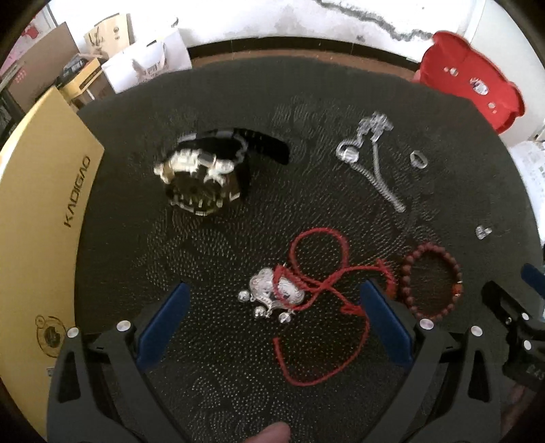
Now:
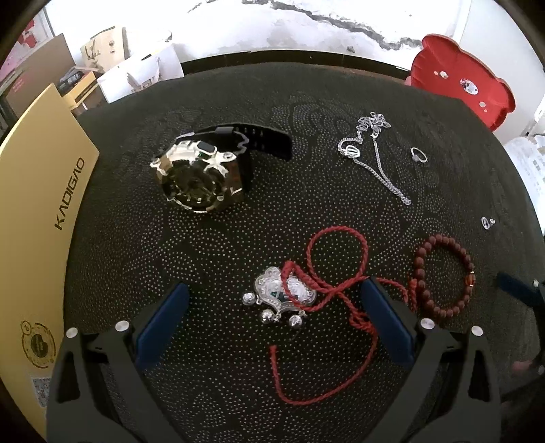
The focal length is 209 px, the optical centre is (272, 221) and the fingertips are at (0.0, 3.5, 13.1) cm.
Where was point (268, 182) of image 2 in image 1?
[265, 186]
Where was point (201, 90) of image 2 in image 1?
[204, 86]
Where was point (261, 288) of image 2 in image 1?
[254, 287]
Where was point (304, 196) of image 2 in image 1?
[299, 200]
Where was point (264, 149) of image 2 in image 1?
[263, 151]
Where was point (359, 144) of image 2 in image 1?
[357, 148]
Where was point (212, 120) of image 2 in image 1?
[214, 120]
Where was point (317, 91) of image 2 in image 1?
[320, 89]
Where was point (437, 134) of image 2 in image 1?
[440, 138]
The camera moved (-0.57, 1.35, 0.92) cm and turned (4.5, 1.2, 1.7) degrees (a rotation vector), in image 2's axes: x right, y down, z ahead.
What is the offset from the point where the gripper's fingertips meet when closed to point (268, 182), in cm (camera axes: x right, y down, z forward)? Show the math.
In image 1: (265, 186)
Lens distortion: small
Corrected for the turn = (265, 186) rotated by (-4.5, -1.2, -1.7) degrees = (260, 203)
Parallax in y = 203 - 182 = 21 px
Pixels from centre = 203 - 221 = -18 px
Depth = (focal length * move down - pixels from centre * move ahead) / parallax = (209 * 1.35 - (-18) * 0.92) / 21 = (282.15 - (-16.56)) / 21 = 298.71 / 21 = 14.2 cm
Right of the camera = (x - centre x) * depth / focal length = (268 - 272) * 14.2 / 209 = -0.3 cm
Down from the camera = (y - centre y) * depth / focal length = (182 - 221) * 14.2 / 209 = -2.6 cm
From the fingertips = (right, down, depth) - fingertips = (-0.3, -2.6, 14.2) - (0.0, 3.5, 13.1) = (-0.3, -6.1, 1.1) cm
Is that point where the fingertips would close? no
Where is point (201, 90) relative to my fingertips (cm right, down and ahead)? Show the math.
In image 1: (204, 86)
Lens distortion: large, but it mostly cancels out here
Corrected for the turn = (204, 86) rotated by (-4.5, -1.2, -1.7) degrees = (199, 109)
Parallax in y = 109 - 90 = 19 px
Pixels from centre = 109 - 221 = -112 px
Depth = (focal length * move down - pixels from centre * move ahead) / parallax = (209 * 1.35 - (-112) * 0.92) / 19 = (282.15 - (-103.04)) / 19 = 385.19 / 19 = 20.3 cm
Right of the camera ~ -8.4 cm
Down from the camera ~ -15.6 cm
From the fingertips = (right, down, depth) - fingertips = (-8.4, -15.6, 20.3) - (0.0, 3.5, 13.1) = (-8.4, -19.1, 7.2) cm
Is that point where the fingertips would close? no
